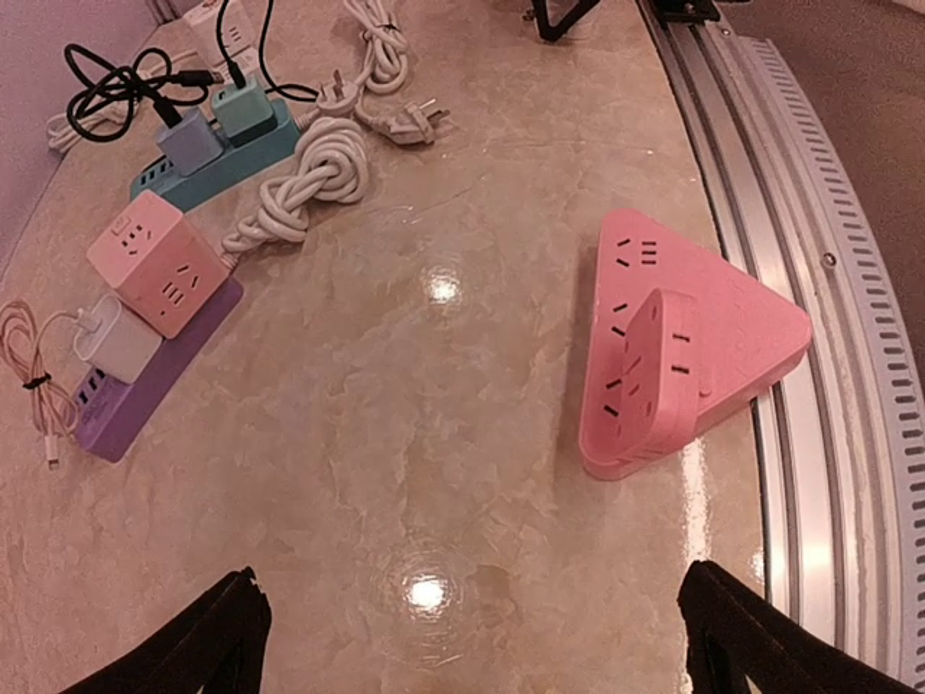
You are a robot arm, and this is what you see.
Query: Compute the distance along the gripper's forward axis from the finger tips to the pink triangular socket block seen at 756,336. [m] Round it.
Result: Approx. 0.14 m.
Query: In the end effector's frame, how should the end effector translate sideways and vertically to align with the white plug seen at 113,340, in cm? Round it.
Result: It's 21 cm left and 2 cm down.
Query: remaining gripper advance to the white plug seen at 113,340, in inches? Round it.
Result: Roughly 7 in.
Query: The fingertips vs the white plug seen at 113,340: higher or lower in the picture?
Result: In the picture, the fingertips appear lower than the white plug seen at 113,340.
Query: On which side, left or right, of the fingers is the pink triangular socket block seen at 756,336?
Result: Confirmed: right.
